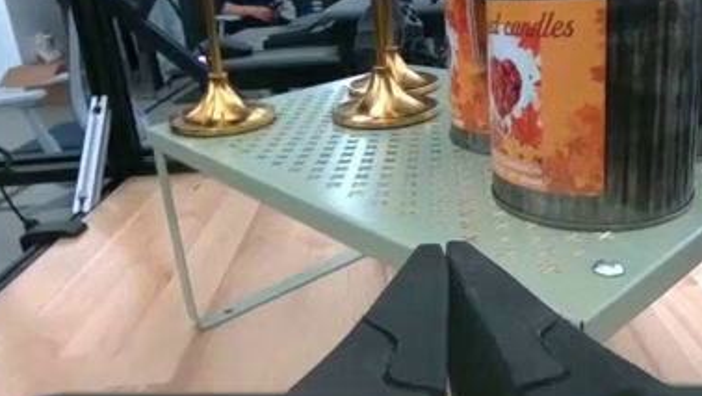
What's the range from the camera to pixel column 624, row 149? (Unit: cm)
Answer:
17.2 centimetres
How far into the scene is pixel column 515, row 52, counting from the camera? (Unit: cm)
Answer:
17.6 centimetres
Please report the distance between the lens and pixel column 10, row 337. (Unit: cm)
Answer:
47.5 centimetres
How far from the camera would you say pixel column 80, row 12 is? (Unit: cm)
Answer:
71.9 centimetres
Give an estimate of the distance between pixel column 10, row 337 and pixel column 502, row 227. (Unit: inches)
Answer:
16.5 inches
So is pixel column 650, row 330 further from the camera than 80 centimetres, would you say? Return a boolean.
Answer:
false
